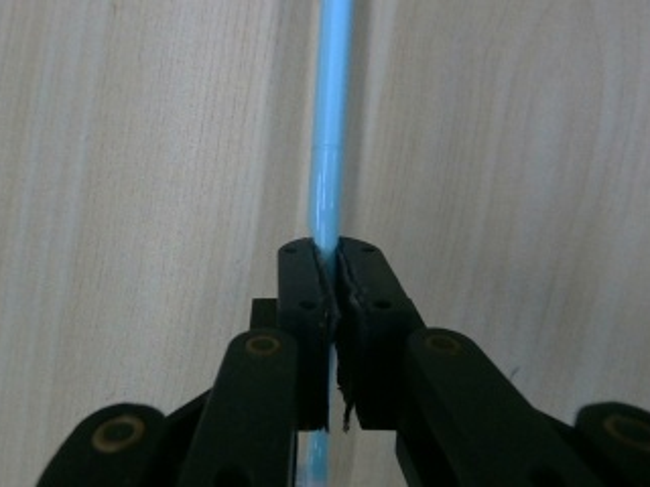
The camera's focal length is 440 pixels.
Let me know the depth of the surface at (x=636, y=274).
Around 13.2 cm.
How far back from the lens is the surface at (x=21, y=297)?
Around 12.5 cm.
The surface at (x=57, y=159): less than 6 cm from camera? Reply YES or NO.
NO.
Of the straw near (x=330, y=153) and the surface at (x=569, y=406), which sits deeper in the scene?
The surface at (x=569, y=406).
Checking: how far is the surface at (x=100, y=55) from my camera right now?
Around 12.2 cm.
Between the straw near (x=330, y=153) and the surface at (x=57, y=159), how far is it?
Around 8.3 cm.
